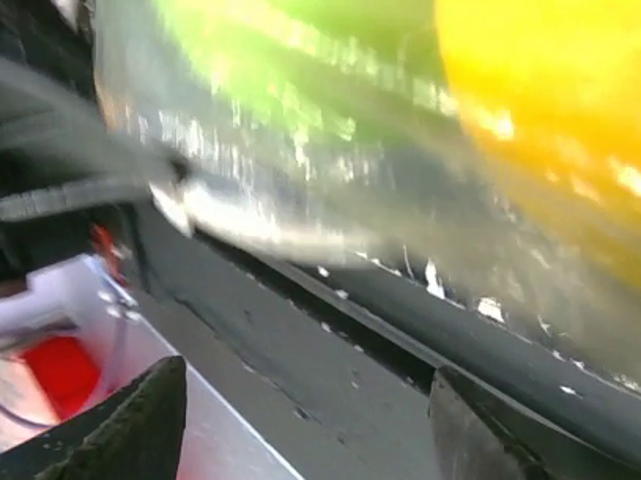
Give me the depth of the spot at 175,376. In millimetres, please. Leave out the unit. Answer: 134
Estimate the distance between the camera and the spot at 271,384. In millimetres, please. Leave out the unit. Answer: 336
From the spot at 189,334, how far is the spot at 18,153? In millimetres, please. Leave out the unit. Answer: 257
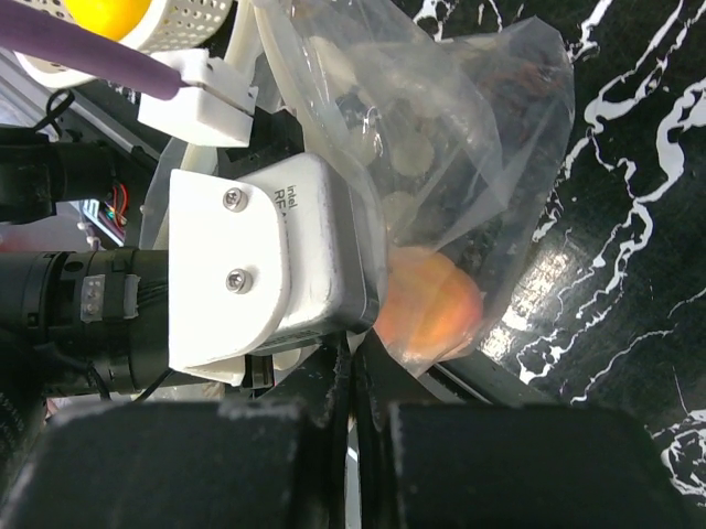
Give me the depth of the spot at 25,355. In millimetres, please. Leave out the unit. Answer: 141
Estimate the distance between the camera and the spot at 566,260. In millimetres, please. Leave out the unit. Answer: 284
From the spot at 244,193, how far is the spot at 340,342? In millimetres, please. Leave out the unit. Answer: 46
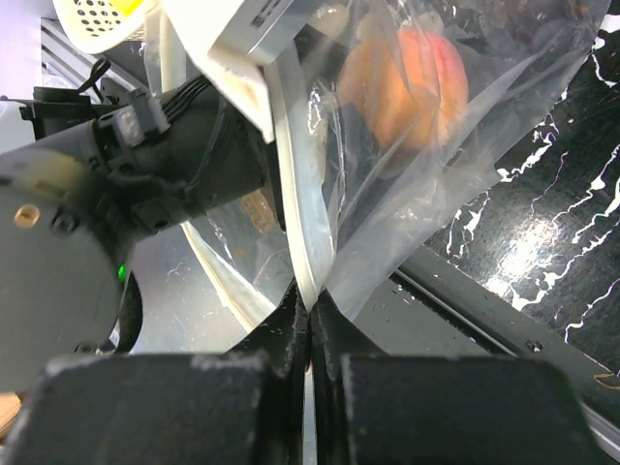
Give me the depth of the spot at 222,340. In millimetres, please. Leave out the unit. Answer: 515
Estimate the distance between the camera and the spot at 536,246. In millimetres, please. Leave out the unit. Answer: 265
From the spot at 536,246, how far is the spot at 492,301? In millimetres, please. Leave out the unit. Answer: 55
